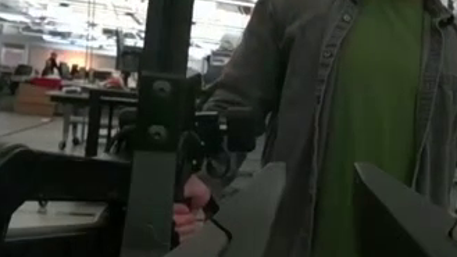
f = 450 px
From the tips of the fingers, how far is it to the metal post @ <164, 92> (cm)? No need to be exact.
11 cm from the fingertips.
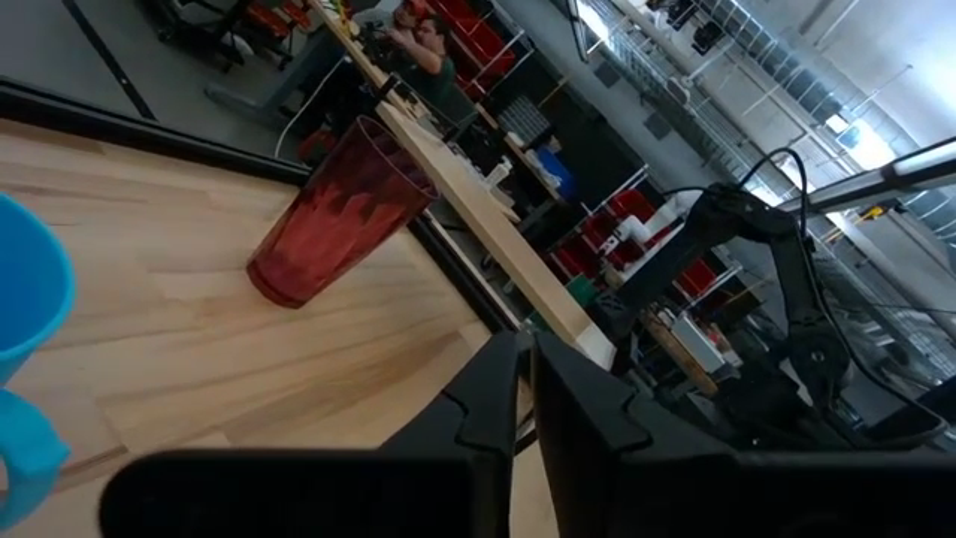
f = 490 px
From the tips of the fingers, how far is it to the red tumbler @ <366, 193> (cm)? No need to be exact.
29 cm from the fingertips.
